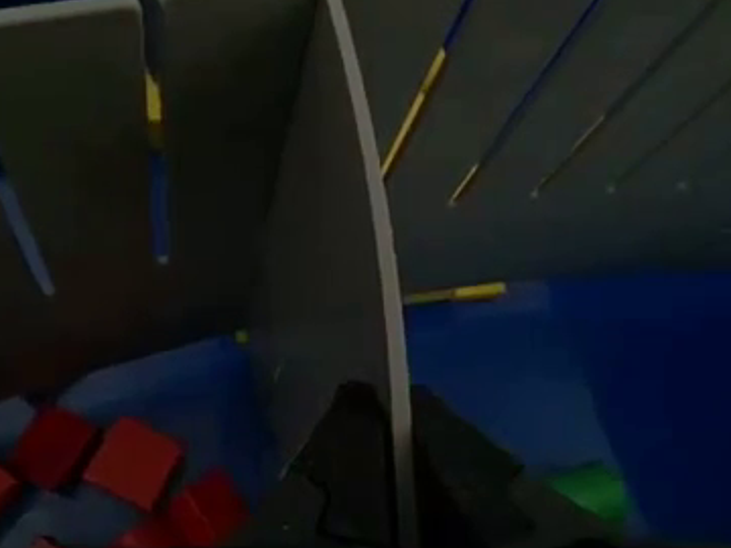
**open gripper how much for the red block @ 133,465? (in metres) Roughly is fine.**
0.03

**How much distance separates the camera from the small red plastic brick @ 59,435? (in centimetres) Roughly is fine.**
26

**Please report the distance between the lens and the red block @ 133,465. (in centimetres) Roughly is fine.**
26

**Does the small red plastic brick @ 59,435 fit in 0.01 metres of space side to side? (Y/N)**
N

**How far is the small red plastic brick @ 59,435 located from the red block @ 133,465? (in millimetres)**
31

